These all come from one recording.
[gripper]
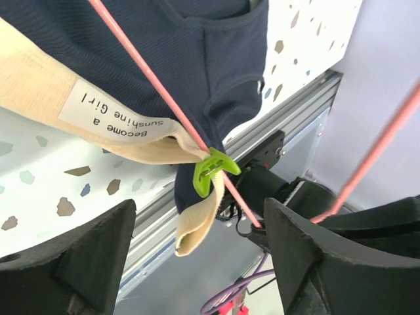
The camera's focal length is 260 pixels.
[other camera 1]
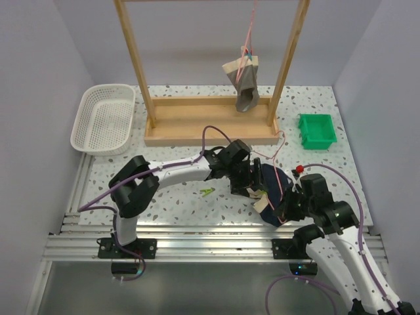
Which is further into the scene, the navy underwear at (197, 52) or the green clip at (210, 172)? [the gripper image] the navy underwear
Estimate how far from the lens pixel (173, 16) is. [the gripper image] around 169 mm
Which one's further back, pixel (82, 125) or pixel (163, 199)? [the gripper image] pixel (163, 199)
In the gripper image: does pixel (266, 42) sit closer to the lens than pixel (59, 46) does no
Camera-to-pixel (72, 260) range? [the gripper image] around 79 mm
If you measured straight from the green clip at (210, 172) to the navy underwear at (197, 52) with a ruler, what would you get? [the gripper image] around 108 mm
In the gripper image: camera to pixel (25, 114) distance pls around 141 mm
